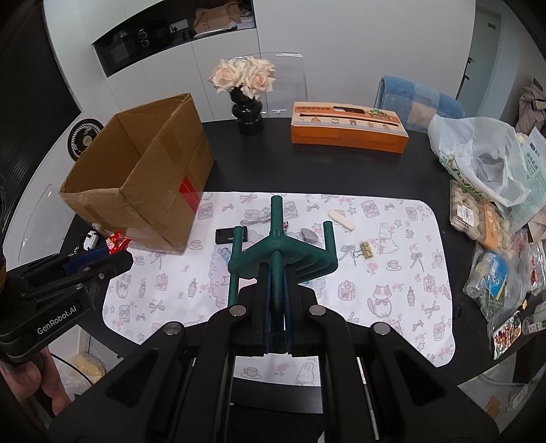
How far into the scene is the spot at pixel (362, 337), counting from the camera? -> About 0.065 meters from the camera.
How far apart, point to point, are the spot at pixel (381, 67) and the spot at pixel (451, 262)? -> That's roughly 1.243 meters.
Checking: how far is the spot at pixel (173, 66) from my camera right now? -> About 1.048 meters.
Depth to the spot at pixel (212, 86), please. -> The camera is 1.199 meters from the spot at pixel (212, 86).
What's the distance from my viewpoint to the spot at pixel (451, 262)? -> The camera is 0.346 meters from the spot at pixel (451, 262).
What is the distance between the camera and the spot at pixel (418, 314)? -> The camera is 0.307 meters from the spot at pixel (418, 314).
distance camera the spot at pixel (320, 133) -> It's roughly 0.532 meters from the lens.
